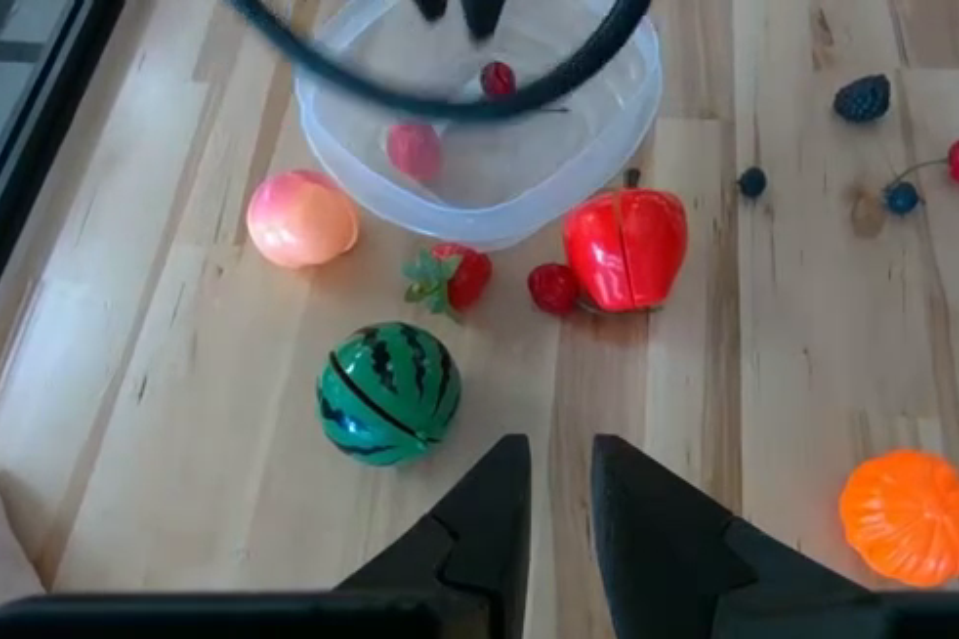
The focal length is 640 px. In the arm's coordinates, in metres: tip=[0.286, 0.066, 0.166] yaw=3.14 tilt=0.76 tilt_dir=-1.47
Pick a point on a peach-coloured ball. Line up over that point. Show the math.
Peach-coloured ball: at (303, 213)
Spot straight below the gripper: (580, 566)
Gap right in the image: about -0.126 m
Gap up in the image: about 0.162 m
Image right, in the arm's axes = (cos(yaw), sin(yaw)) = (cos(3.14), sin(3.14)) = (-1.000, 0.002)
Image up, in the arm's axes = (-sin(yaw), cos(yaw)) = (-0.002, -1.000)
Move = gap right * image right + gap up * image up = -0.126 * (-1.000, 0.002) + 0.162 * (-0.002, -1.000) = (0.126, -0.162) m
Goal = tip + move = (0.286, 0.066) + (0.126, -0.162) = (0.412, -0.096) m
Length of the move = sqrt(0.126^2 + (-0.162)^2) = 0.205 m
Lined up before moving (within 0.02 m)? 0.205 >= 0.02, so no
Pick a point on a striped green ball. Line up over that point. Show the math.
Striped green ball: at (389, 380)
Spot straight below the gripper: (580, 566)
Gap right in the image: about -0.071 m
Gap up in the image: about 0.066 m
Image right, in the arm's axes = (cos(yaw), sin(yaw)) = (cos(3.14), sin(3.14)) = (-1.000, 0.002)
Image up, in the arm's axes = (-sin(yaw), cos(yaw)) = (-0.002, -1.000)
Move = gap right * image right + gap up * image up = -0.071 * (-1.000, 0.002) + 0.066 * (-0.002, -1.000) = (0.071, -0.066) m
Goal = tip + move = (0.286, 0.066) + (0.071, -0.066) = (0.357, 0.000) m
Length of the move = sqrt(0.071^2 + (-0.066)^2) = 0.097 m
Lined up before moving (within 0.02 m)? 0.097 >= 0.02, so no
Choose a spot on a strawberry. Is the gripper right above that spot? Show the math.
Strawberry: at (452, 270)
Spot straight below the gripper: (580, 566)
Gap right in the image: about -0.054 m
Gap up in the image: about 0.133 m
Image right, in the arm's axes = (cos(yaw), sin(yaw)) = (cos(3.14), sin(3.14)) = (-1.000, 0.002)
Image up, in the arm's axes = (-sin(yaw), cos(yaw)) = (-0.002, -1.000)
Move = gap right * image right + gap up * image up = -0.054 * (-1.000, 0.002) + 0.133 * (-0.002, -1.000) = (0.054, -0.133) m
Goal = tip + move = (0.286, 0.066) + (0.054, -0.133) = (0.340, -0.067) m
Length of the move = sqrt(0.054^2 + (-0.133)^2) = 0.144 m
Lined up (within 0.02 m)? 0.144 >= 0.02, so no
